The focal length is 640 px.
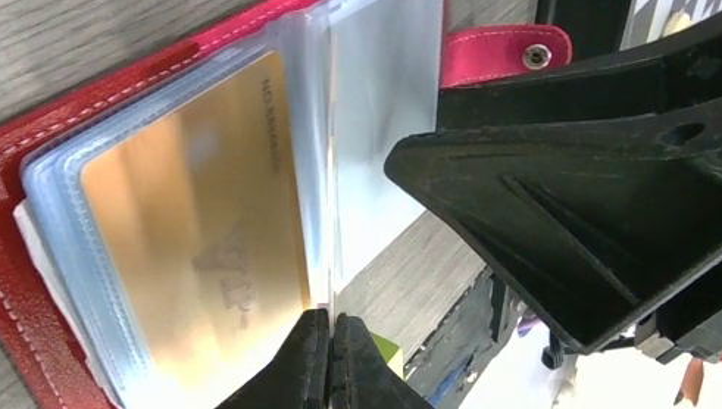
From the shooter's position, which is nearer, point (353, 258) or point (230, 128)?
point (230, 128)

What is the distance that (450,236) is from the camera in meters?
0.300

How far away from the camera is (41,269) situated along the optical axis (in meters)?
0.114

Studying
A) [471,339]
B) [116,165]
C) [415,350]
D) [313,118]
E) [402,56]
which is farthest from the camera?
[471,339]

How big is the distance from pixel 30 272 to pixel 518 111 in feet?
0.505

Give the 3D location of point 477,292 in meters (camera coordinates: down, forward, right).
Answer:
(0.051, 0.367, 0.067)

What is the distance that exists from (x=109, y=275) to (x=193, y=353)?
0.037m

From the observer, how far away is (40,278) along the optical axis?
0.382 feet

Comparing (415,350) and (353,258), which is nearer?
(353,258)

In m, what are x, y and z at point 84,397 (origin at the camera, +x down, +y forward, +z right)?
(0.043, 0.135, -0.061)

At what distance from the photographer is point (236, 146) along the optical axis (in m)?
0.143

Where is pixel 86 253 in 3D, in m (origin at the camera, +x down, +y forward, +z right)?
(0.009, 0.117, -0.052)

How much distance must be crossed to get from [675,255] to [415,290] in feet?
0.460

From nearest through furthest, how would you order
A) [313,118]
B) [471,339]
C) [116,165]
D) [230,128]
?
[116,165] < [230,128] < [313,118] < [471,339]

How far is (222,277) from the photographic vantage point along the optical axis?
0.500 feet

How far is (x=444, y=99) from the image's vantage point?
21.9cm

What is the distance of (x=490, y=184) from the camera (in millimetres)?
179

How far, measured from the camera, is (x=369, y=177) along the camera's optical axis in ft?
0.661

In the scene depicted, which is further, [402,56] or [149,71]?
[402,56]

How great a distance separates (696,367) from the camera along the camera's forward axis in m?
1.509

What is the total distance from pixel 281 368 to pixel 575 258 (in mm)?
106

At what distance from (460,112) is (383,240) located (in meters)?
0.052
